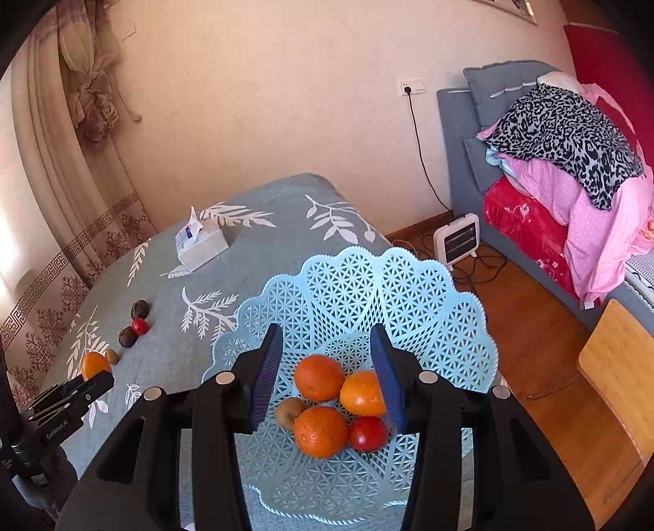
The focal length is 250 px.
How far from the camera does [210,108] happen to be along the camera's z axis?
0.905 metres

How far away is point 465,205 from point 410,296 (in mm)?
1454

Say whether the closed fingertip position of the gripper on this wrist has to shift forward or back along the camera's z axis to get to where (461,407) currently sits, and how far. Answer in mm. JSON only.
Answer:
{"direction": "back", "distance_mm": 65}

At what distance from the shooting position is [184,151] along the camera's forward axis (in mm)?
974

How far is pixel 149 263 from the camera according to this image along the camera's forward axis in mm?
510

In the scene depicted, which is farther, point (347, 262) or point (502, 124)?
point (502, 124)

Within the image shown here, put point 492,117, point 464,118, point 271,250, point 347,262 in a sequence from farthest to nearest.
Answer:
1. point 464,118
2. point 492,117
3. point 271,250
4. point 347,262

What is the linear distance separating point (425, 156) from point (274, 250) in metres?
1.283

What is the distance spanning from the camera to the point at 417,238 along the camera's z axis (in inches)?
59.55

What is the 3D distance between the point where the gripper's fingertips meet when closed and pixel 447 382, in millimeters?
71

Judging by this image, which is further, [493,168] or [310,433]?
[493,168]

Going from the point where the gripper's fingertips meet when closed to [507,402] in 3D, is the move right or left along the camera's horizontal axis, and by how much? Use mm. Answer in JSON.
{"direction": "right", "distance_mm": 58}

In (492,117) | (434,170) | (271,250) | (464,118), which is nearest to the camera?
(271,250)

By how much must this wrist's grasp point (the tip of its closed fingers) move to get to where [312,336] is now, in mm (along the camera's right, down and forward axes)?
(-13, 29, 107)

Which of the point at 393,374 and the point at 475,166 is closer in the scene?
the point at 393,374

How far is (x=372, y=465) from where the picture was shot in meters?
0.127

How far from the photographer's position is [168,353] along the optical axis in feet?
0.921

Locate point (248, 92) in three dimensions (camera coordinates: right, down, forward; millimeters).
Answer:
(-347, -811, 912)

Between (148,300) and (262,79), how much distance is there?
105.8cm

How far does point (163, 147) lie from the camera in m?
0.926

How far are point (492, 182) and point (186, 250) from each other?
141.3 centimetres

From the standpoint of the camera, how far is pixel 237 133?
3.306ft

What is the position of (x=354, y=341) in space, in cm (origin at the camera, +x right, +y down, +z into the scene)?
(2.8, 6.6, 22.0)

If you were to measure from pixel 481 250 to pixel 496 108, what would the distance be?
841mm

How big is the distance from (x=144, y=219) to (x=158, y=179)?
215 millimetres

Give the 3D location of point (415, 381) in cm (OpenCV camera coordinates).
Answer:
(3.0, 3.8, 7.4)

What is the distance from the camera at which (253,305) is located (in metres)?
0.232
